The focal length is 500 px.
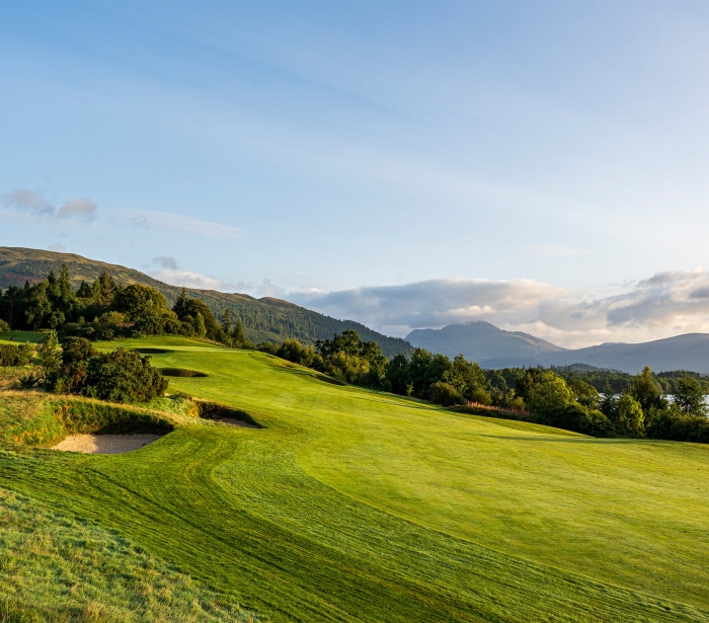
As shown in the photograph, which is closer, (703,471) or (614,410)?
(703,471)

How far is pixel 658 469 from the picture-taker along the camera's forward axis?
19.7 m

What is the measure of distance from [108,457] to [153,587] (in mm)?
8604

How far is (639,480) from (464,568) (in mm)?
11497

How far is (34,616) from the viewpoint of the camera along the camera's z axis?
220 inches

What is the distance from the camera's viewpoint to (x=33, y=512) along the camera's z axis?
9.52 meters

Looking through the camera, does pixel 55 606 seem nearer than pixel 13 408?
Yes

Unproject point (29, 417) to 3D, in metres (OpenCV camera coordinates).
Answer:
(-11.53, 3.78, 17.86)

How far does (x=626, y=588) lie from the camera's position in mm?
8312

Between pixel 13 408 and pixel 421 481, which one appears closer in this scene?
pixel 421 481

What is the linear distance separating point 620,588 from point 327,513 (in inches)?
222

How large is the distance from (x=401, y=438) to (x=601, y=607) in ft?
51.4

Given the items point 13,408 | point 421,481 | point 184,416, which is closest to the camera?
point 421,481

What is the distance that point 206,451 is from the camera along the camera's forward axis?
1628 centimetres

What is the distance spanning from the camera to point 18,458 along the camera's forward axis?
1320 centimetres

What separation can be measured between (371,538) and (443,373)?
63.0 metres

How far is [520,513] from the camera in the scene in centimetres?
1199

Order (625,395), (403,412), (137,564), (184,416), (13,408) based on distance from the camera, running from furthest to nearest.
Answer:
(625,395)
(403,412)
(184,416)
(13,408)
(137,564)

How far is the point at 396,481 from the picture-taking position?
1446cm

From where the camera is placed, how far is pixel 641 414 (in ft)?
186

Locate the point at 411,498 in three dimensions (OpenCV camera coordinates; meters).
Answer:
(1.44, 4.73, 12.69)

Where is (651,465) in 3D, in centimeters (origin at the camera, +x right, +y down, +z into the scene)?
(1218, 631, 2061)

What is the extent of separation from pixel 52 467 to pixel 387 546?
29.2 ft
